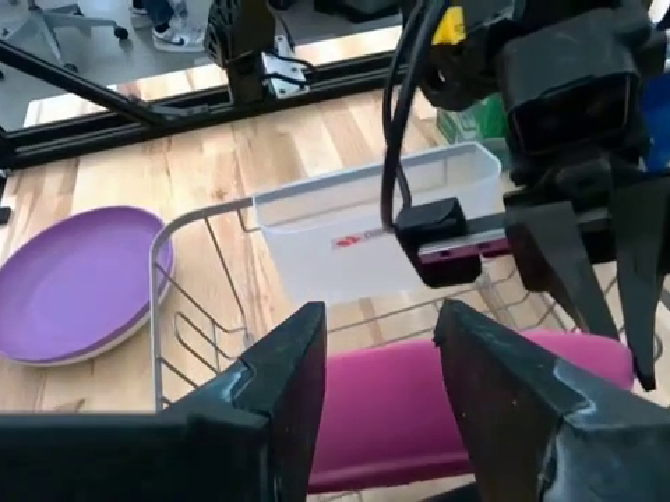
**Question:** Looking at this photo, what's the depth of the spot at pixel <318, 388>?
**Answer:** 9.0 centimetres

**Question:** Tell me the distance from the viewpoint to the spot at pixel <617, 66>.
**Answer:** 16.7 centimetres

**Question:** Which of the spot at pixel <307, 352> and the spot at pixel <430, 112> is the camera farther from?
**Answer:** the spot at pixel <430, 112>

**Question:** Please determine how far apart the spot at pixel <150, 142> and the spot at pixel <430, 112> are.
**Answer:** 40.7 centimetres

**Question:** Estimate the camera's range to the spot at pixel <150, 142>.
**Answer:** 65.6 centimetres

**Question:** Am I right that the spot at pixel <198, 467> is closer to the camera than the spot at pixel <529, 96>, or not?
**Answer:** yes

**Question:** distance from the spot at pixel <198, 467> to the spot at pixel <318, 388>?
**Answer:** 5.5 centimetres

